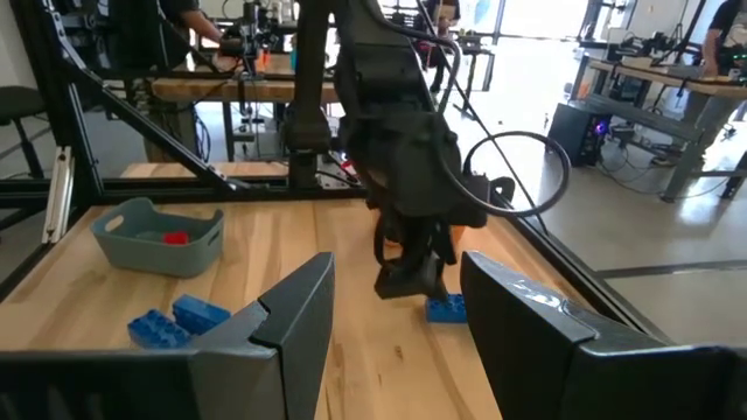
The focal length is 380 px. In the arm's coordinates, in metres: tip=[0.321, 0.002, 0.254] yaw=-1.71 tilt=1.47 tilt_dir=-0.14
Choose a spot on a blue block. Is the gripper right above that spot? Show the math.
Blue block: at (199, 315)
Spot straight below the gripper: below the picture
Gap right in the picture ~ -0.181 m
Gap up in the picture ~ 0.215 m
Picture right, in the arm's axes = (cos(yaw), sin(yaw)) = (cos(-1.71), sin(-1.71)) = (-0.139, -0.990)
Picture up, in the arm's axes = (-sin(yaw), cos(yaw)) = (0.990, -0.139)
Move = gap right * picture right + gap up * picture up = -0.181 * (-0.139, -0.990) + 0.215 * (0.990, -0.139) = (0.238, 0.149) m
Target = tip + move = (0.321, 0.002) + (0.238, 0.149) = (0.559, 0.151) m
Distance to move = sqrt(0.238**2 + 0.149**2) = 0.281 m
Lined up (within 0.02 m)? 0.281 >= 0.02, so no
